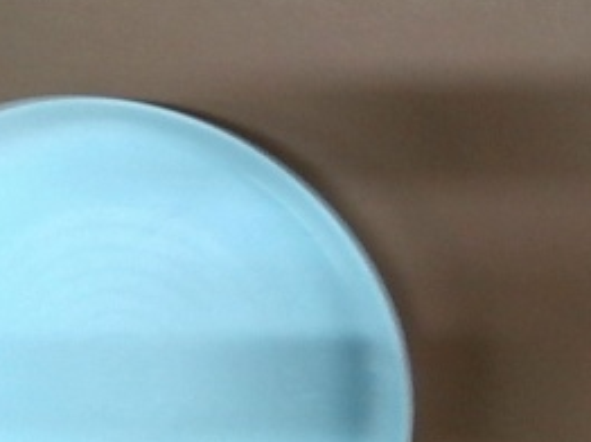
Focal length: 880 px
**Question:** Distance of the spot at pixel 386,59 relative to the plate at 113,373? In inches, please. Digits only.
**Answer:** 5.2

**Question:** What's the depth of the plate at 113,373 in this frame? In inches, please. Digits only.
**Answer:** 11.2

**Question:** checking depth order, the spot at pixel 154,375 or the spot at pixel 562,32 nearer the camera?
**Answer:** spot at pixel 562,32

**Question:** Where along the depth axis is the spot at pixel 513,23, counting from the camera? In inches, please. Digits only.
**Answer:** 9.5

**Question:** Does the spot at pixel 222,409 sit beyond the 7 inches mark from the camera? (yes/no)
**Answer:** Yes

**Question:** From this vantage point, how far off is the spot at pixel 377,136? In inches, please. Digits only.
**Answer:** 10.0

